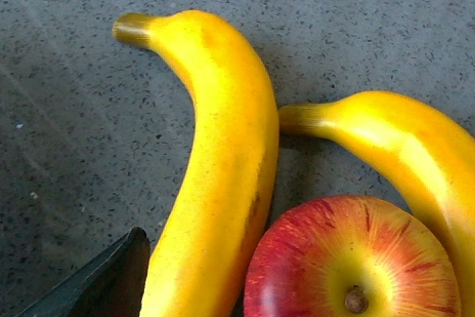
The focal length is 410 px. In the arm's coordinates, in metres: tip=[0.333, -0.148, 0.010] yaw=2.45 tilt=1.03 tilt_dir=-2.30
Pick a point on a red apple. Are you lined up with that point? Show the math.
Red apple: at (353, 296)
Spot straight below the gripper: (295, 269)
Error right in the picture ≈ 0.018 m
Error up in the picture ≈ -0.007 m
Picture right, in the arm's axes = (cos(yaw), sin(yaw)) = (cos(2.45), sin(2.45)) = (-0.770, 0.638)
Picture up, in the arm's axes = (-sin(yaw), cos(yaw)) = (-0.638, -0.770)
Move = error right · picture right + error up · picture up = 0.018 · (-0.770, 0.638) + (-0.007) · (-0.638, -0.770) = (-0.009, 0.017) m
Goal = tip + move = (0.333, -0.148) + (-0.009, 0.017) = (0.324, -0.131) m
Distance to move = √((-0.009)² + 0.017²) = 0.019 m
Lined up (within 0.02 m)? 0.019 < 0.02, so yes
